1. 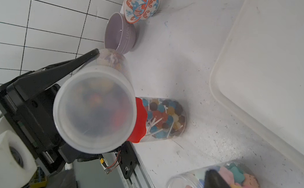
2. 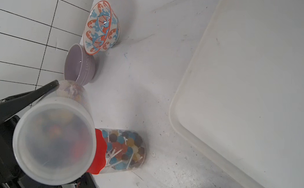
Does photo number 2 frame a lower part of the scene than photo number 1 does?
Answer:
no
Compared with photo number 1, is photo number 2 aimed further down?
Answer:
no
